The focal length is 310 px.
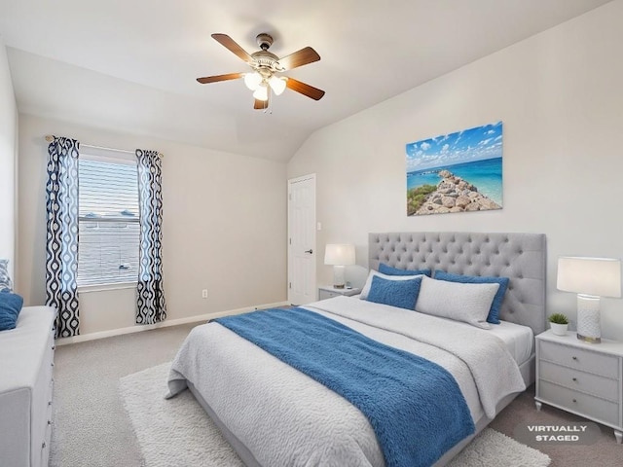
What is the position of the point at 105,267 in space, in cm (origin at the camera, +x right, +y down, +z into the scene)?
(-257, 42, 390)

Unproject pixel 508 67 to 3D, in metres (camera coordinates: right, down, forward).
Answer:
(1.74, -1.46, 2.76)

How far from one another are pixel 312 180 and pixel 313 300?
1.90 meters

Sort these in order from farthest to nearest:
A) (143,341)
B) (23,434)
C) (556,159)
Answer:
(143,341)
(556,159)
(23,434)

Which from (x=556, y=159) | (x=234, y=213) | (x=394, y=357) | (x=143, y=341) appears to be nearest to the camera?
(x=394, y=357)

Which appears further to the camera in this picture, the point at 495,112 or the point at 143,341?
the point at 143,341

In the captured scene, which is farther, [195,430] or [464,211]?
[464,211]

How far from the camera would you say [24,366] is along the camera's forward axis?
133 cm

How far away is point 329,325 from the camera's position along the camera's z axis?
237 cm

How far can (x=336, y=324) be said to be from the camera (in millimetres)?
2416

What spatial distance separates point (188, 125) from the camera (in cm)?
414

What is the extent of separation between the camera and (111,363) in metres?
3.11

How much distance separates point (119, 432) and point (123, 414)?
0.70 ft

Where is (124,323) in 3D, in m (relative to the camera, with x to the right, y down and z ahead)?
(-2.39, 1.15, 3.99)

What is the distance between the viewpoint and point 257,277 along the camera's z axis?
5.23 metres

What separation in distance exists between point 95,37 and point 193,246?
2.69 metres

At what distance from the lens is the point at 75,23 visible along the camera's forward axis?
238cm

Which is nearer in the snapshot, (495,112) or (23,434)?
(23,434)

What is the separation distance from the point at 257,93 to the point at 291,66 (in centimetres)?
36

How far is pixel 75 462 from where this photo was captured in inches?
70.0

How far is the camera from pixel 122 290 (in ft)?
13.0

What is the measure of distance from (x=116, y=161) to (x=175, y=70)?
5.29 ft

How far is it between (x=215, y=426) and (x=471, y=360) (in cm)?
168
